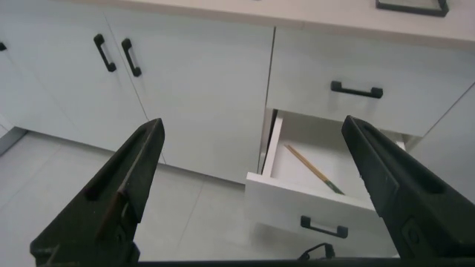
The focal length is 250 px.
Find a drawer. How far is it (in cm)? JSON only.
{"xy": [423, 76], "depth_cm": 47.1}
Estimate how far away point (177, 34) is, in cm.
54.5
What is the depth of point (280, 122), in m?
0.662
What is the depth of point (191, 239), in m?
0.951
